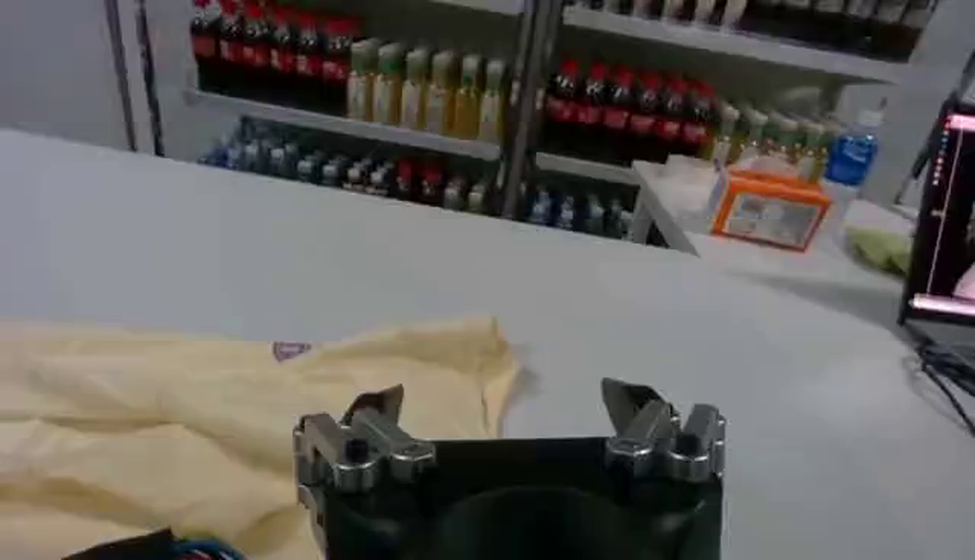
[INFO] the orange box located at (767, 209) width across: 10 cm
